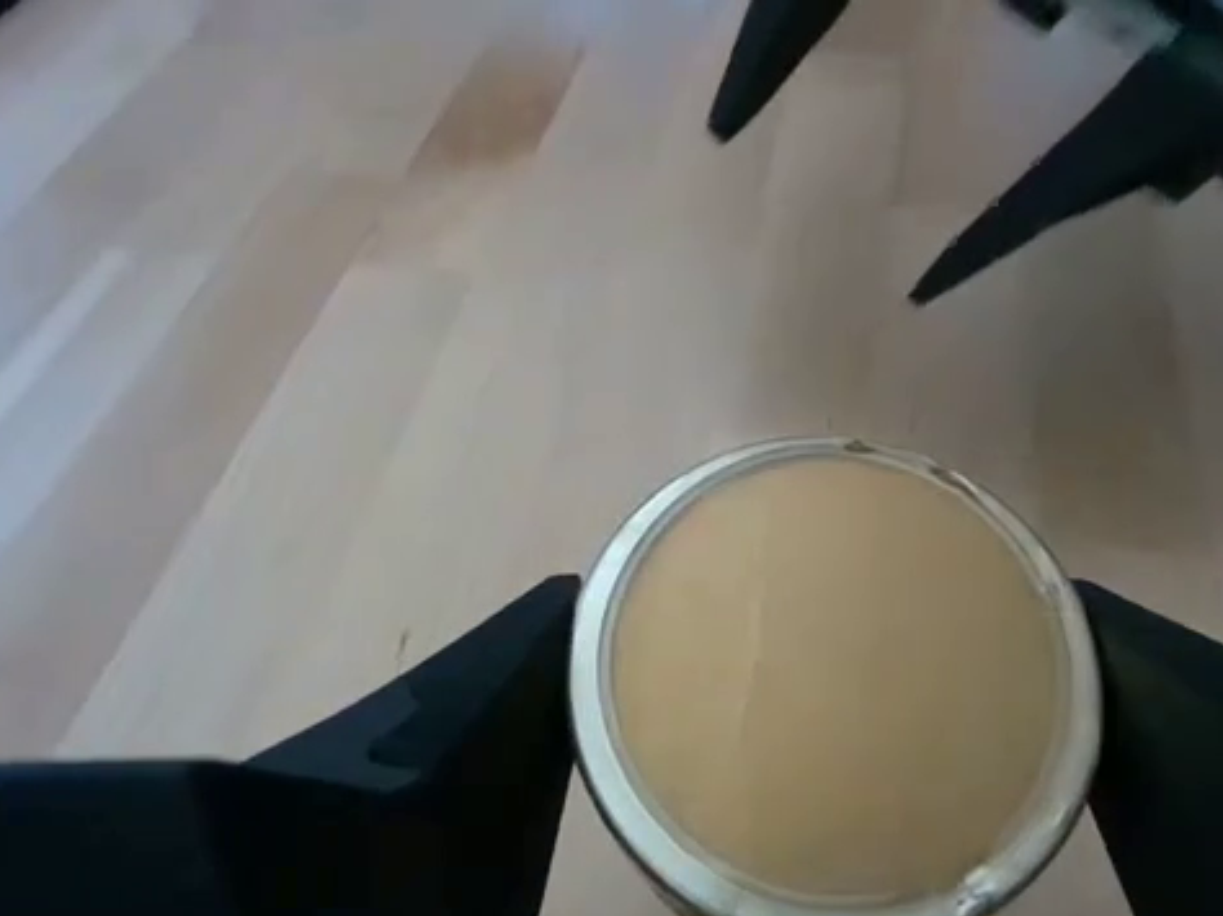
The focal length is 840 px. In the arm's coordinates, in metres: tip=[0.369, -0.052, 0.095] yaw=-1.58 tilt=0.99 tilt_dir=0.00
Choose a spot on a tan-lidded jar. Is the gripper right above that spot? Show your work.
Tan-lidded jar: at (839, 679)
Going straight down, the gripper lands at: (794, 619)
Gap right in the picture: about 0.003 m
Gap up in the picture: about -0.014 m
Picture right, in the arm's axes = (cos(yaw), sin(yaw)) = (cos(-1.58), sin(-1.58)) = (-0.009, -1.000)
Picture up, in the arm's axes = (-sin(yaw), cos(yaw)) = (1.000, -0.009)
Move = gap right * picture right + gap up * picture up = 0.003 * (-0.009, -1.000) + (-0.014) * (1.000, -0.009) = (-0.014, -0.003) m
New position = tip + move = (0.369, -0.052) + (-0.014, -0.003) = (0.355, -0.055) m
Length of the move = sqrt((-0.014)^2 + (-0.003)^2) = 0.014 m
Lined up (within 0.02 m)? 0.014 < 0.02, so yes
